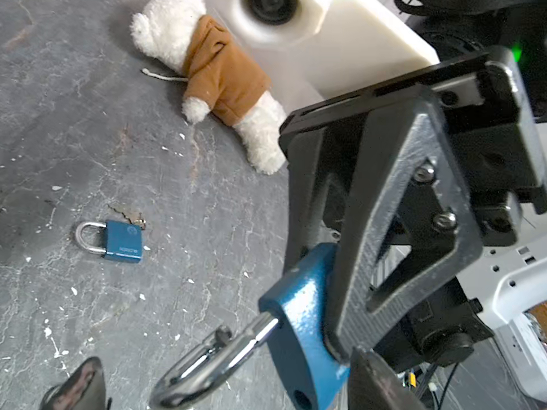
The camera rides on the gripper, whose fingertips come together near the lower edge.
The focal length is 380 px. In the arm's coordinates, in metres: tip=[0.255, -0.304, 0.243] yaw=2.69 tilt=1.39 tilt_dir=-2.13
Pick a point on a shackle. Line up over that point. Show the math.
Shackle: at (200, 367)
Spot straight below the gripper: (225, 387)
Error right in the picture ≈ -0.006 m
Error up in the picture ≈ 0.004 m
Picture right, in the arm's axes = (cos(yaw), sin(yaw)) = (cos(2.69), sin(2.69)) = (-0.900, 0.436)
Picture up, in the arm's axes = (-sin(yaw), cos(yaw)) = (-0.436, -0.900)
Move = error right × picture right + error up × picture up = -0.006 × (-0.900, 0.436) + 0.004 × (-0.436, -0.900) = (0.004, -0.006) m
Goal = tip + move = (0.255, -0.304) + (0.004, -0.006) = (0.259, -0.310) m
Distance to move = √(0.004² + (-0.006)²) = 0.007 m
Lined up to begin with (within 0.02 m)? 0.007 < 0.02, so yes
